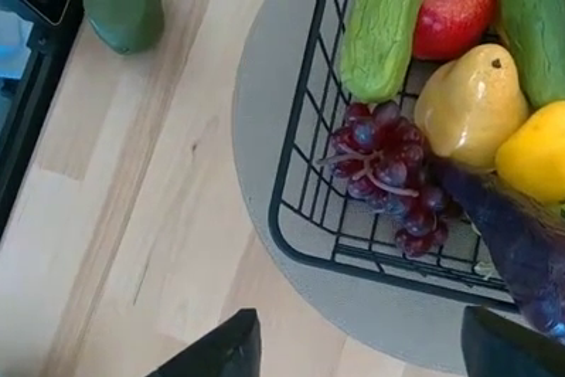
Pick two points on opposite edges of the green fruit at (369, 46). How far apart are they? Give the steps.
Actual size ≈ 4.0 cm
Edges: (343, 42), (411, 54)
Apparent size = √((411 − 343)² + (54 − 42)²) = 69 px
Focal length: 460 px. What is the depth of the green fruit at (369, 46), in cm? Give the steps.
Distance = focal length × actual size ÷ apparent size = 460 × 4.0 ÷ 69 = 26.7 cm
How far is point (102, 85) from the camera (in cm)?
36.7
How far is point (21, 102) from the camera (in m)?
0.365
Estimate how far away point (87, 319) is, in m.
0.353
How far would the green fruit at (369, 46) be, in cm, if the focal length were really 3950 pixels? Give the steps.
Distance = focal length × actual size ÷ apparent size = 3950 × 4.0 ÷ 69 = 229.0 cm
